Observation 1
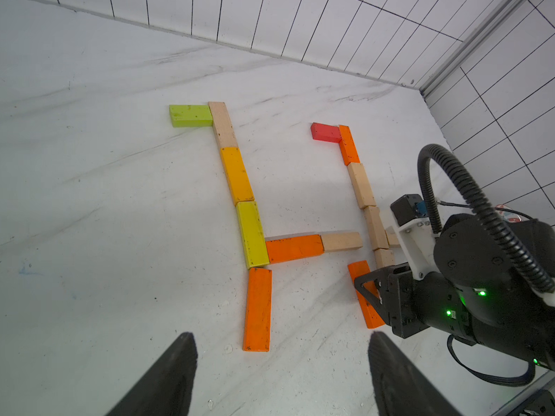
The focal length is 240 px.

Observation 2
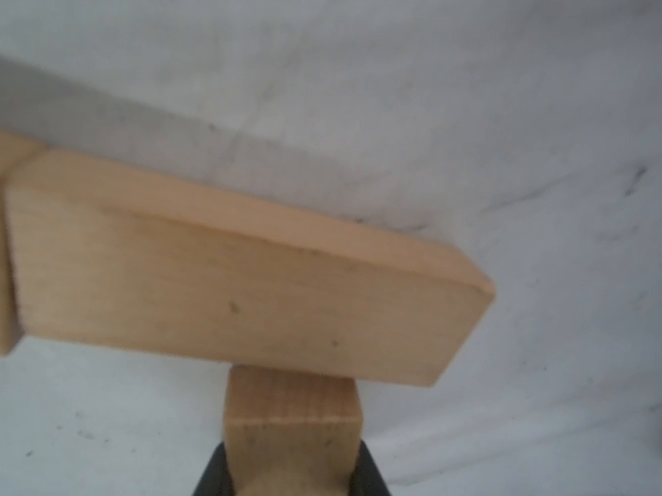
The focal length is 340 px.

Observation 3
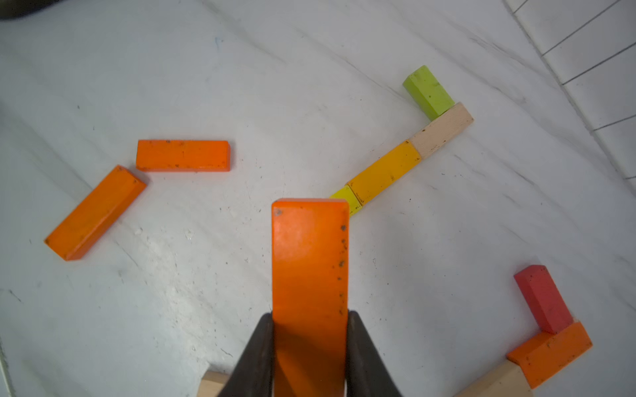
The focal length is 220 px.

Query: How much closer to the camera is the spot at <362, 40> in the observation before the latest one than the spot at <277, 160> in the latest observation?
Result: 20.1 cm.
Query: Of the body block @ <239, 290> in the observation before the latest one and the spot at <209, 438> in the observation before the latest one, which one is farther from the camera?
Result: The spot at <209, 438> in the observation before the latest one.
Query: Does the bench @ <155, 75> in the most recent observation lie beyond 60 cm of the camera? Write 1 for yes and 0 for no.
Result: 0
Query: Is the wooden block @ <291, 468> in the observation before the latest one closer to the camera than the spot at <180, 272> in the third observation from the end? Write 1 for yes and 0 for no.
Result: 1
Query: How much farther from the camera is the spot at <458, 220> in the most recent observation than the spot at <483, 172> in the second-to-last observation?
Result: 19.8 cm.
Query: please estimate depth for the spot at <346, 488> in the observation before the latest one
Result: 8.0 cm.
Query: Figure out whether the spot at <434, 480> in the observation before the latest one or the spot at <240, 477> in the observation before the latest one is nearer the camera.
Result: The spot at <240, 477> in the observation before the latest one.
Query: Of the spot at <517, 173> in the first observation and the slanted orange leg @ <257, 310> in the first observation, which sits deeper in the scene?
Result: The spot at <517, 173> in the first observation.
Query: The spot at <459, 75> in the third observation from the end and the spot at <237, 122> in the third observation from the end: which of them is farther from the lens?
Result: The spot at <459, 75> in the third observation from the end.
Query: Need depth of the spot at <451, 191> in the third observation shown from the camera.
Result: 26.8 cm.
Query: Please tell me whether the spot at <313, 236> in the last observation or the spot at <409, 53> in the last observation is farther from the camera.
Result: The spot at <409, 53> in the last observation.
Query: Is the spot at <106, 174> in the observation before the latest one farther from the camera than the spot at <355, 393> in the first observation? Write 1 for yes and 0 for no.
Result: 0
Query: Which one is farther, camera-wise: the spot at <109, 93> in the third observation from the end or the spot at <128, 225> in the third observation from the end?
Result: The spot at <109, 93> in the third observation from the end.
